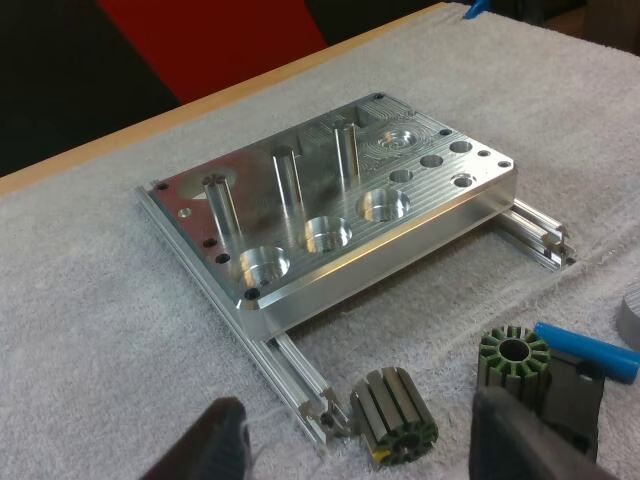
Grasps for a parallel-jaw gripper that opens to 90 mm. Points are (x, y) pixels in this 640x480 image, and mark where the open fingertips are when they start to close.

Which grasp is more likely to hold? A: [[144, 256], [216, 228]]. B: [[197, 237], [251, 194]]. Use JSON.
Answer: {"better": "B", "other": "finger_hits_object"}

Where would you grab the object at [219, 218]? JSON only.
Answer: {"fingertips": [[198, 222], [249, 208]]}

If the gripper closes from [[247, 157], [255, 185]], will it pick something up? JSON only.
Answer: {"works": false, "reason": "misses"}

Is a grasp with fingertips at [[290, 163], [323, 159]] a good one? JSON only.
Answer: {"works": false, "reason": "misses"}

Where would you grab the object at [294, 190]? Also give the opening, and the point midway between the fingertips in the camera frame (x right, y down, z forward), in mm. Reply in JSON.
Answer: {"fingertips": [[265, 191], [312, 182]], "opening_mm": 36, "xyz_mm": [-34, -49, 462]}

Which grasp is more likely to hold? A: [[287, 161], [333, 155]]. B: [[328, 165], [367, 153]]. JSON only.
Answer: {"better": "B", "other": "finger_hits_object"}

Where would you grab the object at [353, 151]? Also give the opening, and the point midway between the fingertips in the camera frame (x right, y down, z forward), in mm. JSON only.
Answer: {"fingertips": [[324, 161], [371, 155]], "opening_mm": 38, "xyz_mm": [12, -73, 483]}

